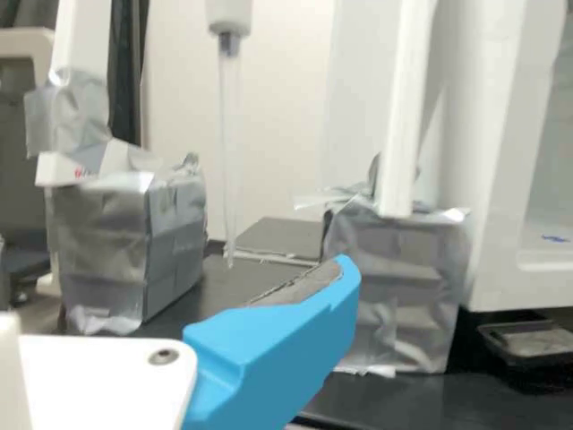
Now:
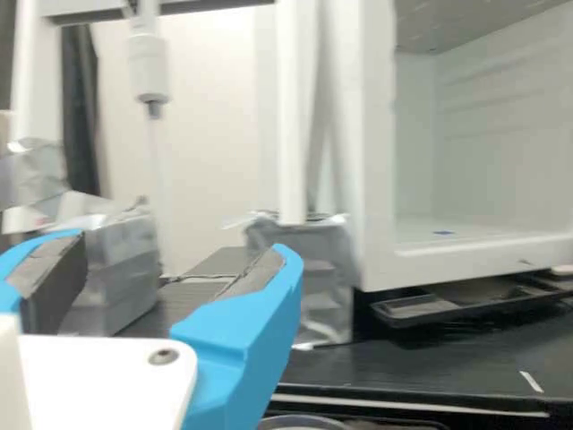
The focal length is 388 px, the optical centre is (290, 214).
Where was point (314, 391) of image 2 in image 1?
out of view
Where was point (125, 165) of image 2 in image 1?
[169, 117]
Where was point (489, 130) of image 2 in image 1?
out of view
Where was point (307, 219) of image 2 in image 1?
[413, 211]
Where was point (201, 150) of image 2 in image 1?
[250, 109]
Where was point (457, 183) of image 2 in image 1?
[561, 177]
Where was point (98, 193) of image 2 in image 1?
[139, 143]
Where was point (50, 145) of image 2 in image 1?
[95, 80]
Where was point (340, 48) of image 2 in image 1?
out of view
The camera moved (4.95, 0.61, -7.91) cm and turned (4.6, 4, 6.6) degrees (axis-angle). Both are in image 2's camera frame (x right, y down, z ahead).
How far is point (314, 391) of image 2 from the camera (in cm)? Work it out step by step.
Match in image 1: out of view, so can't triangulate
Depth by eye ≈ 29.0 cm
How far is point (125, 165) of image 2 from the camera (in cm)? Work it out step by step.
Match in image 1: (169, 117)
Lens distortion: small
Corrected for the turn = (169, 117) rotated by (-4.6, -4, -6.6) degrees = (132, 164)
Parallax in x = 132 - 125 = 7 px, too small to triangulate
Depth by eye ≈ 124.4 cm
